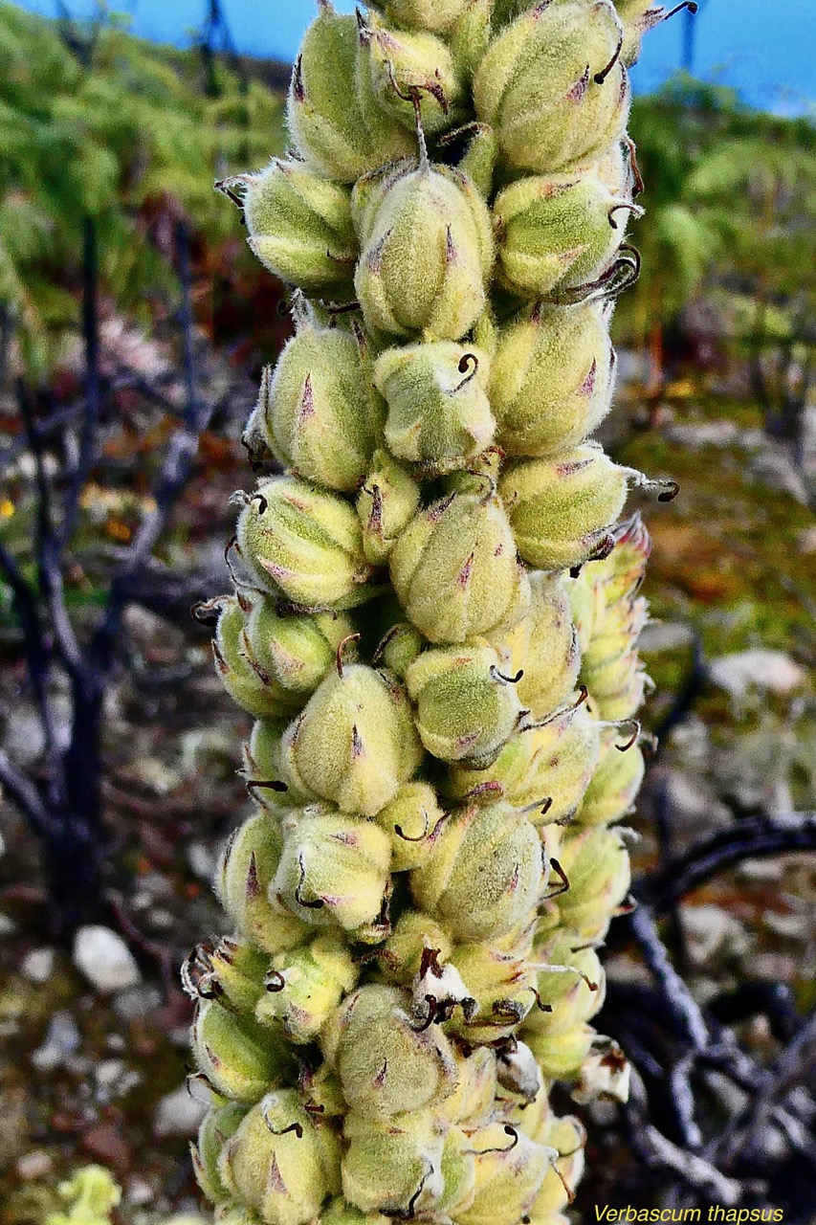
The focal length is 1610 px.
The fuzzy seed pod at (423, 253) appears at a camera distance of 90 millimeters.
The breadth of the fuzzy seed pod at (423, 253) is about 7 millimeters.
